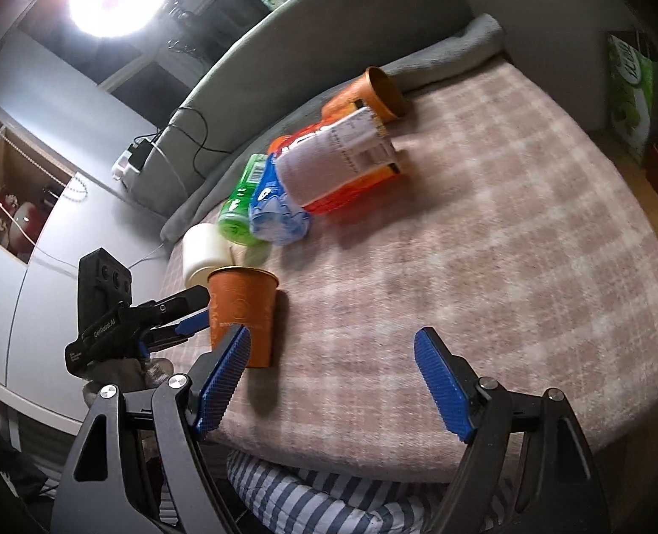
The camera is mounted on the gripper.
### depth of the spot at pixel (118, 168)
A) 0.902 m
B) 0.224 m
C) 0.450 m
C

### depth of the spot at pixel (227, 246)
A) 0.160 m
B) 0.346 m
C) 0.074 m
B

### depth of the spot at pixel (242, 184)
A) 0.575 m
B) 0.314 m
B

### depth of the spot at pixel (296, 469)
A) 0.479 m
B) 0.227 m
B

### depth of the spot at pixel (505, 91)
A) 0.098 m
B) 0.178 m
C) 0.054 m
B

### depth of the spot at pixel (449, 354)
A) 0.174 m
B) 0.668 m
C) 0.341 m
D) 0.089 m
D

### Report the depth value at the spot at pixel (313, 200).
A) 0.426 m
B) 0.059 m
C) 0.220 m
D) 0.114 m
C

